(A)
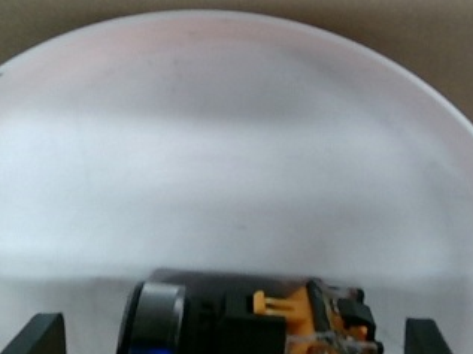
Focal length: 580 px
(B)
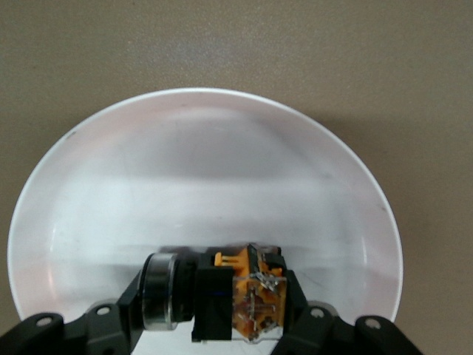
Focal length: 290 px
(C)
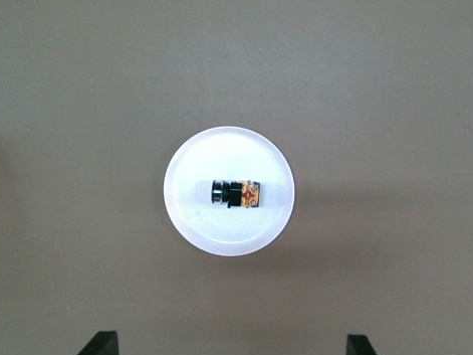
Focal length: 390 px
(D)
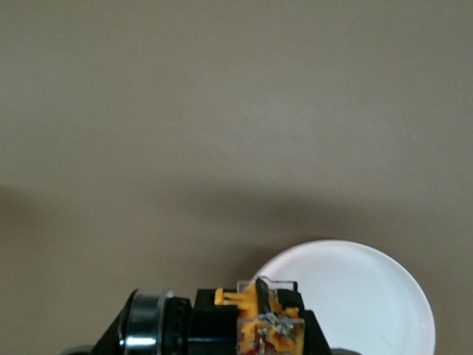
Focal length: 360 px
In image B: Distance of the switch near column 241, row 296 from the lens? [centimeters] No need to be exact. 13 cm
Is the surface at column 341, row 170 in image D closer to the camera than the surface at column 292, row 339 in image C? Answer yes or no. yes
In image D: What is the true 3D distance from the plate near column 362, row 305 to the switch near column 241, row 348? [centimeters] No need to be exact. 26 cm
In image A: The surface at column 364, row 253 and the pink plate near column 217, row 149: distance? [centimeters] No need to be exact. 5 cm
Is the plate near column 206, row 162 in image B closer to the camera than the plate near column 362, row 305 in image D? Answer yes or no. yes
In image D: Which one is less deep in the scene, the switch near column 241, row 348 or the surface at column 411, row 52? the switch near column 241, row 348
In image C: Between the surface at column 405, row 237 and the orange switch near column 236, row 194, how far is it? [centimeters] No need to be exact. 26 cm
